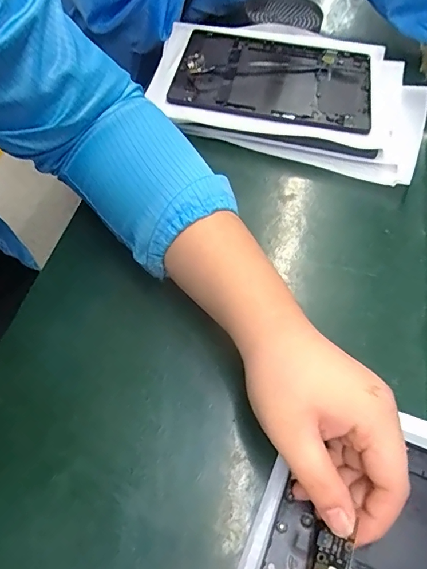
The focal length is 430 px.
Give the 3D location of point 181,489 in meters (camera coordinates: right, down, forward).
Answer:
(-0.023, 0.146, 0.308)

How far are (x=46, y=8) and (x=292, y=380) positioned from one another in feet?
1.10

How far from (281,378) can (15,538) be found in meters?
0.21

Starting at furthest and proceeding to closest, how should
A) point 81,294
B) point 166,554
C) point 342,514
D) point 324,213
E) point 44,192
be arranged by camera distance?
1. point 44,192
2. point 324,213
3. point 81,294
4. point 166,554
5. point 342,514

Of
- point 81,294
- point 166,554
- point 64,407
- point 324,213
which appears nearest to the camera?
point 166,554

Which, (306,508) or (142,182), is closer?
(306,508)

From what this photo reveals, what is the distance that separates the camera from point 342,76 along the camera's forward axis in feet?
1.81

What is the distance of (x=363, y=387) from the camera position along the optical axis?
0.26m

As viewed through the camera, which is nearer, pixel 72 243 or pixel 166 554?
pixel 166 554

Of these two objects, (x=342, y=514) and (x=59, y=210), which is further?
(x=59, y=210)

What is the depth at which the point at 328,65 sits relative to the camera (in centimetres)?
56.3

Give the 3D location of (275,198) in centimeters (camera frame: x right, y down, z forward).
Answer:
(6.7, -9.3, 46.7)

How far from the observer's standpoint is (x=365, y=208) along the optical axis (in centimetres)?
46.4

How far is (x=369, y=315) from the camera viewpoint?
384mm

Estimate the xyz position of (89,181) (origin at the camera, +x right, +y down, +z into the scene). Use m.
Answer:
(-0.114, -0.095, 0.395)

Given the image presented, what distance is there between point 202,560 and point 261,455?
7.8 centimetres

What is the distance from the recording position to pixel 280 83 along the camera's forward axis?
21.04 inches

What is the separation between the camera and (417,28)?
23.01 inches

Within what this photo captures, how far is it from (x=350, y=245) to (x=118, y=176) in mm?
238

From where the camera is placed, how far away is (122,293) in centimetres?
39.6

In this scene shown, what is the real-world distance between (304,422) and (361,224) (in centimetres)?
26.1

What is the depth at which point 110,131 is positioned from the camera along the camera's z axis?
0.39 metres

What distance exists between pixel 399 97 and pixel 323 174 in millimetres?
176
